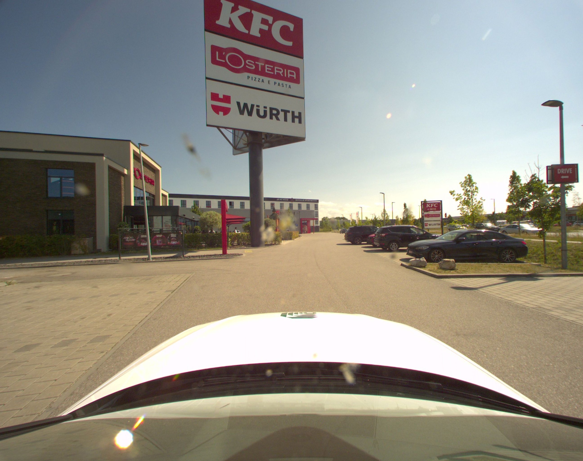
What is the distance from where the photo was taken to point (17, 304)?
4.70 m

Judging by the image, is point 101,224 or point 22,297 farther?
point 101,224

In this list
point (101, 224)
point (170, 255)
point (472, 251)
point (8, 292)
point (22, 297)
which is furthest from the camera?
point (101, 224)

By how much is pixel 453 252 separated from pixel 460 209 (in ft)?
37.0

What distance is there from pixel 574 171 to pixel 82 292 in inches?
624

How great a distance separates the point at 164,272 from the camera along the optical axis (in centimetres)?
813

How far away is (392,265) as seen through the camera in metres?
8.87

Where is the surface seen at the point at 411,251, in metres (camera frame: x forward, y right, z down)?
(10.36, 5.50, 1.02)

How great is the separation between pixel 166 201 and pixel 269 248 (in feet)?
69.0

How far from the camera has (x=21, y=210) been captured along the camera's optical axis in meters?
14.8

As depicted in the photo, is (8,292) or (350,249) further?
(350,249)

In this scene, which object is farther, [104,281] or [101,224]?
[101,224]

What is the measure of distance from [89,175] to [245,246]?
12361 mm

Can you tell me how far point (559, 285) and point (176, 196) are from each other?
85365 millimetres

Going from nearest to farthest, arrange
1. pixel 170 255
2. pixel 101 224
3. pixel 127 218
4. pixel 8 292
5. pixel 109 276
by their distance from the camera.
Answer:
pixel 8 292 < pixel 109 276 < pixel 170 255 < pixel 101 224 < pixel 127 218

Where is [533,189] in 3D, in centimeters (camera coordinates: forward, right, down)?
(1254, 1367, -226)

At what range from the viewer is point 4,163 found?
576 inches

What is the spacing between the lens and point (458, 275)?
22.0 ft

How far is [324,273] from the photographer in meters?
7.50

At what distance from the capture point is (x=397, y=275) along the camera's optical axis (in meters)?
7.07

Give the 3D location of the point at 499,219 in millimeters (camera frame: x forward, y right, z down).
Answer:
(59347, 55527, -2676)

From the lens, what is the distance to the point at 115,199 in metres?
18.0

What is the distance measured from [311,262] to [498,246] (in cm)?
800
